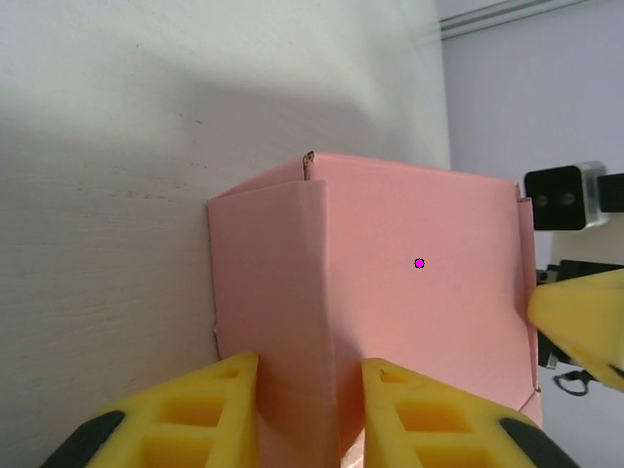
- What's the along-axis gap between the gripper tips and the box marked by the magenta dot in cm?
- Approx. 3.0 cm.
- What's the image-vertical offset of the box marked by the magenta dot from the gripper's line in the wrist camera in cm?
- Up 1.4 cm.
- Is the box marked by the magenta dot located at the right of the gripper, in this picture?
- Yes.
